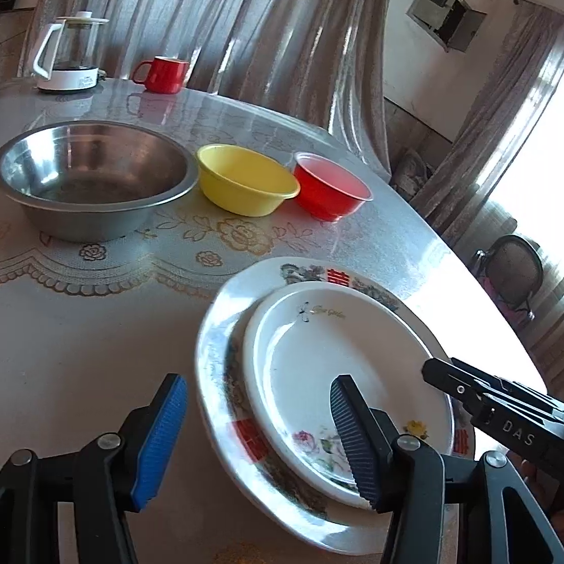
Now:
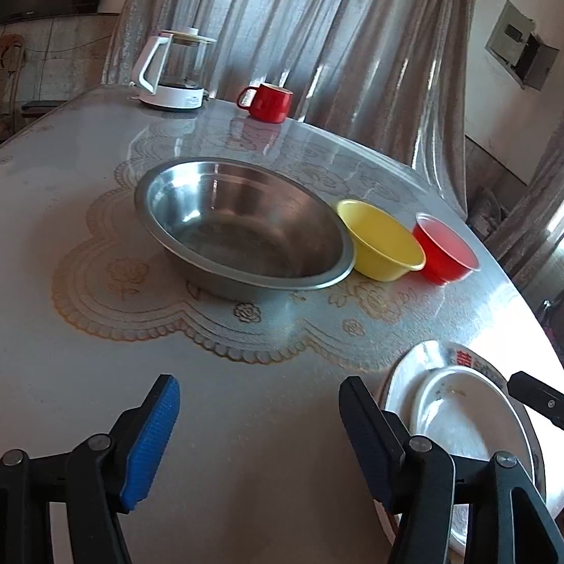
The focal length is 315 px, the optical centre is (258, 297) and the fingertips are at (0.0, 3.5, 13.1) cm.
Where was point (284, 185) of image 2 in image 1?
[133, 132]
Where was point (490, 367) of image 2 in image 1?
[378, 287]
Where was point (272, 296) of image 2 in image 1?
[114, 231]
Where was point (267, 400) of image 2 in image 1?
[96, 327]
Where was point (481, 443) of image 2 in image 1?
[367, 364]
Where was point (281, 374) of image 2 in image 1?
[116, 304]
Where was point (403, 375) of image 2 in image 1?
[237, 289]
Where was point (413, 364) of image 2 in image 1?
[254, 278]
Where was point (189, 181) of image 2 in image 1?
[45, 147]
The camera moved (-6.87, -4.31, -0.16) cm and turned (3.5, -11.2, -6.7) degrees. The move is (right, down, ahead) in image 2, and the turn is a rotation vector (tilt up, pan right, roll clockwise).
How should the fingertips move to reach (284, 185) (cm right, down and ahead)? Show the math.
Match in image 1: (133, 132)
Lens distortion: too large to triangulate
Estimated depth ≈ 28.3 cm
Right of the camera ≈ 2.5 cm
Down from the camera ≈ -10.6 cm
From the fingertips = (right, down, depth) - fingertips = (2.5, -10.6, 28.3) - (0.0, 3.5, 13.1) = (2.5, -14.1, 15.2) cm
If I closed now, would that point be between the fingertips? no
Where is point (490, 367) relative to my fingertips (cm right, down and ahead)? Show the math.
Match in image 1: (378, 287)
Lens distortion: too large to triangulate
Estimated depth ≈ 22.3 cm
Right of the camera ≈ 21.2 cm
Down from the camera ≈ 6.4 cm
From the fingertips = (right, down, depth) - fingertips = (21.2, 6.4, 22.3) - (0.0, 3.5, 13.1) = (21.2, 2.9, 9.2) cm
If I closed now, would that point be between the fingertips? no
